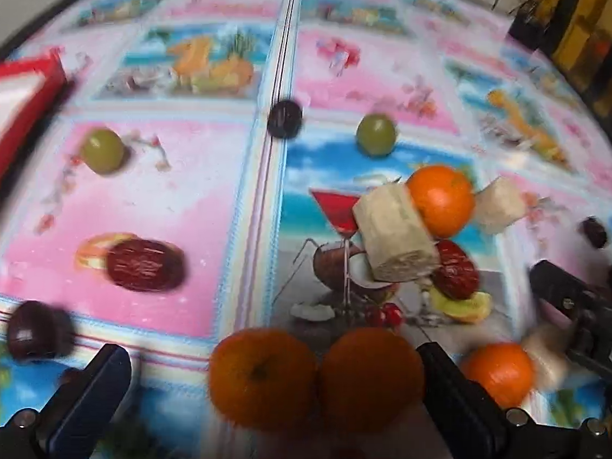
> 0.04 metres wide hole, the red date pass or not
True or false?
true
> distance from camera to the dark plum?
0.103 metres
